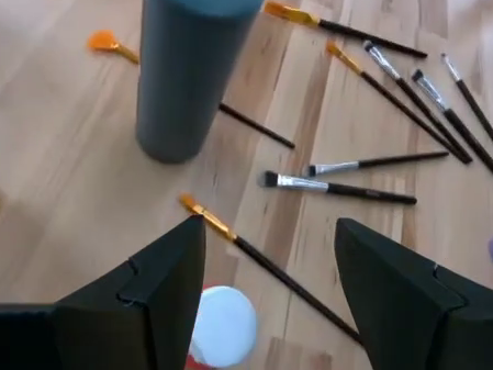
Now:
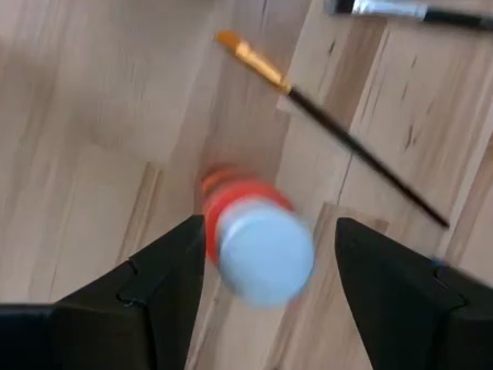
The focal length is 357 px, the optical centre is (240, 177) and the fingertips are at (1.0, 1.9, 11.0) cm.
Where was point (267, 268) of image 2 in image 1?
[224, 326]
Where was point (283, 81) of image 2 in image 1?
[230, 232]
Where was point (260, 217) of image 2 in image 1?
[221, 290]
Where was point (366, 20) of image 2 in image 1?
[288, 191]
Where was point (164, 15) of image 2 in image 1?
[140, 183]
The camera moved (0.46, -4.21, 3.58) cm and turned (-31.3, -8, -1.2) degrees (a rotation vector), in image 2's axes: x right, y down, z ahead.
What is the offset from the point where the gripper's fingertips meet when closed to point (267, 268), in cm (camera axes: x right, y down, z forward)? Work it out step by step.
Match in image 1: (224, 326)
Lens distortion: small
Without the rotation = (224, 326) rotated by (31.3, 8, 1.2) degrees = (274, 123)
Shift in y = 123 - 268 = -145 px
Pixels from centre = 123 - 177 = -54 px
Depth = (focal length · move down - pixels from centre · move ahead) / shift = (357 · (-4.21) - (-54) · 3.58) / (-145) = (-1502.97 - (-193.32)) / (-145) = -1309.65 / (-145) = 9.0 cm
Right of the camera = (x - centre x) · depth / focal length = (267 - 240) · 9.0 / 357 = 0.7 cm
Down from the camera = (y - centre y) · depth / focal length = (268 - 177) · 9.0 / 357 = 2.3 cm
Offset = (right, down, depth) - fingertips = (0.7, 2.3, 9.0) - (1.0, 1.9, 11.0) = (-0.3, 0.4, -2.0) cm
Between the fingers? yes
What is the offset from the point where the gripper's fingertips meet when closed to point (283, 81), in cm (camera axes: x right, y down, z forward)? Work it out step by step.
Match in image 1: (230, 232)
Lens distortion: small
Without the rotation = (230, 232) rotated by (31.3, 8, 1.2) degrees = (283, 29)
Shift in y = 29 - 81 = -52 px
Pixels from centre = 29 - 177 = -148 px
Depth = (focal length · move down - pixels from centre · move ahead) / shift = (357 · (-4.21) - (-148) · 3.58) / (-52) = (-1502.97 - (-529.84)) / (-52) = -973.13 / (-52) = 18.7 cm
Right of the camera = (x - centre x) · depth / focal length = (283 - 240) · 18.7 / 357 = 2.3 cm
Down from the camera = (y - centre y) · depth / focal length = (81 - 177) · 18.7 / 357 = -5.0 cm
Offset = (right, down, depth) - fingertips = (2.3, -5.0, 18.7) - (1.0, 1.9, 11.0) = (1.3, -6.9, 7.7) cm
Between the fingers? no
